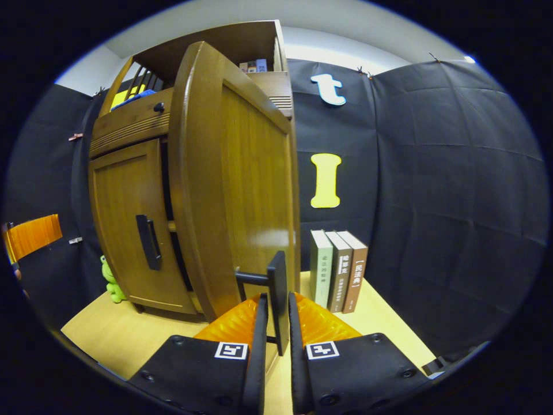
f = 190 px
The depth of the surface at x=355, y=195 is 104.7 centimetres.
The camera sees the surface at x=171, y=304 at a depth of 40.0 centimetres.
Seen from the camera, of the surface at x=345, y=331 and the surface at x=168, y=313 the further one is the surface at x=168, y=313.
In camera coordinates, the surface at x=388, y=266 has a depth of 99.0 centimetres.
The surface at x=327, y=210 lies at roughly 103.6 centimetres from the camera.
The surface at x=184, y=333 sits 39.6 centimetres from the camera.
